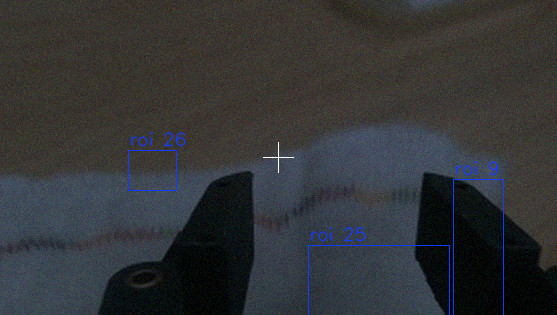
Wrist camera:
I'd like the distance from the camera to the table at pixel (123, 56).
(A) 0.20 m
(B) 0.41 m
A
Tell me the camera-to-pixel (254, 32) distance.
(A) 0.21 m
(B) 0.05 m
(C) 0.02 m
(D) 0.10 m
A
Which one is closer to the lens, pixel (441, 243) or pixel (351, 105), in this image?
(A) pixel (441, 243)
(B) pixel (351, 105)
A
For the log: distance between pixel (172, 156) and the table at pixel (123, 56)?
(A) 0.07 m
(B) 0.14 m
A
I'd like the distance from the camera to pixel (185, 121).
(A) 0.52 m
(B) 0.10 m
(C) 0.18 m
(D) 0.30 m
C
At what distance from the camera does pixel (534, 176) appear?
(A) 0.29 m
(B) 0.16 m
B
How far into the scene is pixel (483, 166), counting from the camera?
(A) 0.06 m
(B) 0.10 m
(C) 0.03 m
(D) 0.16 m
D
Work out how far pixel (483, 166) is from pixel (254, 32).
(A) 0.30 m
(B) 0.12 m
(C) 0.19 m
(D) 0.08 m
B
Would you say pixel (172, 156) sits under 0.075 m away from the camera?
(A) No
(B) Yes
A
